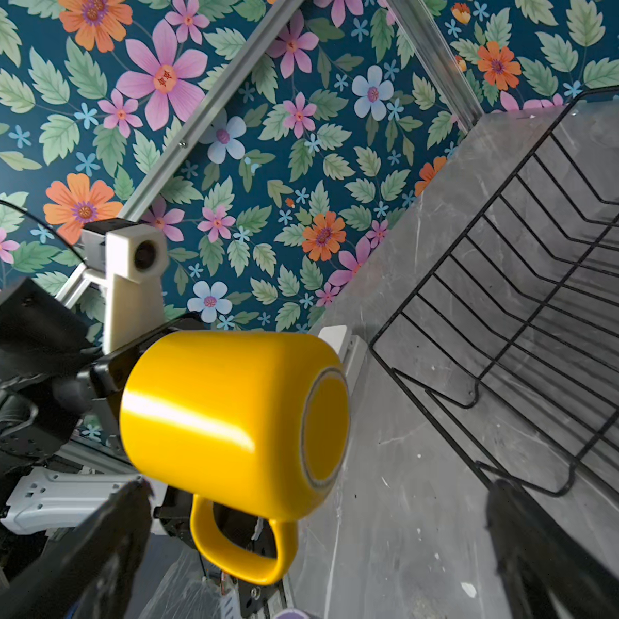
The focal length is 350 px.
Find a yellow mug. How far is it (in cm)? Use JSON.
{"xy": [224, 413], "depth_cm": 14.3}
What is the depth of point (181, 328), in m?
0.262
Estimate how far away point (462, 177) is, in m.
0.625
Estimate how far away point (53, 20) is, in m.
0.512
